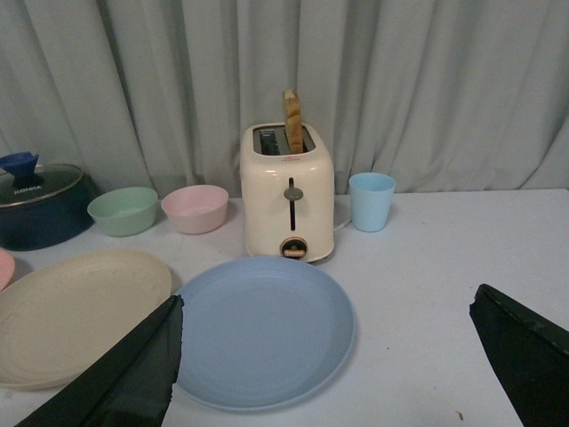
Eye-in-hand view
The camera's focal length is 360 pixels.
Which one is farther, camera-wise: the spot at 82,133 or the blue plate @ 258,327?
the spot at 82,133
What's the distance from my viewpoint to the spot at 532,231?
60.3 centimetres
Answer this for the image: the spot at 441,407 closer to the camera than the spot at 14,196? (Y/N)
Y
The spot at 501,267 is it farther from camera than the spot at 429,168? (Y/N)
N
